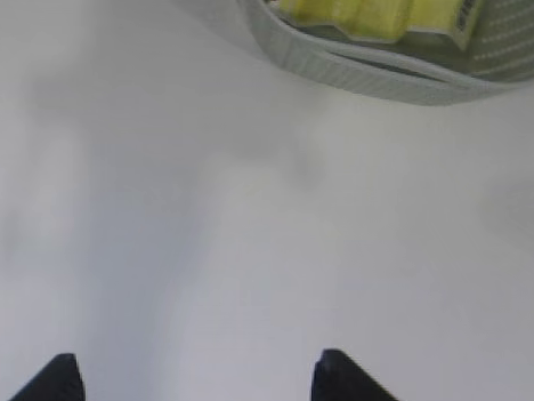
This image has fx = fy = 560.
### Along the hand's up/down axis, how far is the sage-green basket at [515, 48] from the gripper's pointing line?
up by 4.6 cm

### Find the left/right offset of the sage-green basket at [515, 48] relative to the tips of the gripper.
right by 18.1 cm

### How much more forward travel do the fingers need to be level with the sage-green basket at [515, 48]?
22.3 cm

